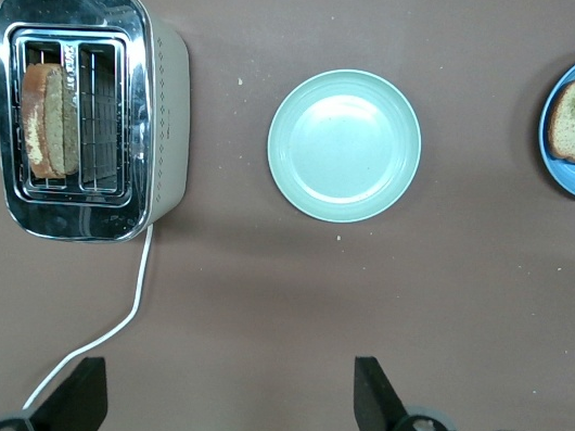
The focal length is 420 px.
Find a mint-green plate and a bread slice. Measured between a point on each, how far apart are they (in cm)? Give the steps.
Mint-green plate: pixel (345, 136), depth ≈ 56.2 cm
Bread slice: pixel (570, 142), depth ≈ 53.5 cm
Difference in the image plane ≈ 28.4 cm
Depth difference = 56.2 - 53.5 = 2.7 cm
Total distance = sqrt(difference in the image plane^2 + depth difference^2) = sqrt(28.4^2 + 2.7^2) = 28.5 cm
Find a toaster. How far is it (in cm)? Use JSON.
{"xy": [120, 58], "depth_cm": 38.7}
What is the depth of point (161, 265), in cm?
61.8
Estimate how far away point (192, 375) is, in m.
0.65
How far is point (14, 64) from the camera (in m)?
0.40
